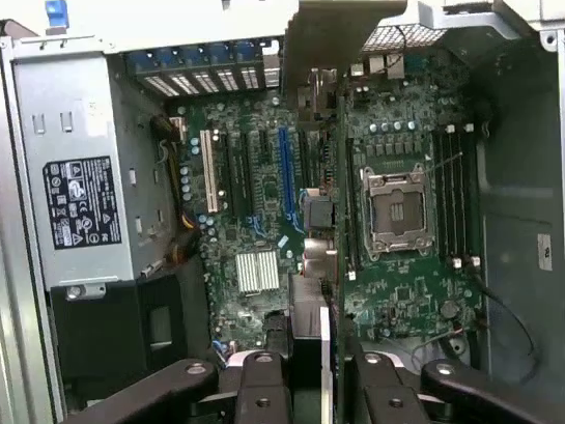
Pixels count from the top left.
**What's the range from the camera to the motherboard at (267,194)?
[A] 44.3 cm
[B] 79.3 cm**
A

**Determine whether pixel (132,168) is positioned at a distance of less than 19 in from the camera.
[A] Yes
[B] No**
A

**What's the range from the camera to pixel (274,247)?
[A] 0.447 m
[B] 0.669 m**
A

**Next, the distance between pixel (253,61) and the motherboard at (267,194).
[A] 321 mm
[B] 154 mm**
B

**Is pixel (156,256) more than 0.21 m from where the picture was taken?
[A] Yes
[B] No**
A

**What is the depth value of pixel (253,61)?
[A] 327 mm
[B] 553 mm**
A

